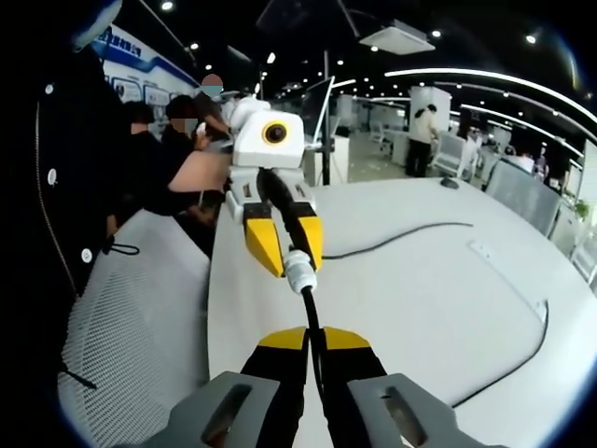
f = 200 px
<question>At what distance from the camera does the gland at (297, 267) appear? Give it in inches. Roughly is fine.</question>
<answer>approx. 6 in</answer>
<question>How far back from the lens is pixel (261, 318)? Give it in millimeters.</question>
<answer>approx. 258 mm</answer>
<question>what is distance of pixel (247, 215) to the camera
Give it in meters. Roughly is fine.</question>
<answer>approx. 0.17 m</answer>
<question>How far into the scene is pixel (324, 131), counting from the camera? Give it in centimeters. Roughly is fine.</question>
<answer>approx. 70 cm</answer>
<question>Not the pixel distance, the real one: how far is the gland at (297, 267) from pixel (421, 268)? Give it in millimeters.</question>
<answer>approx. 293 mm</answer>
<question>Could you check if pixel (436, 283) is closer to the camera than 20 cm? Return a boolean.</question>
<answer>false</answer>
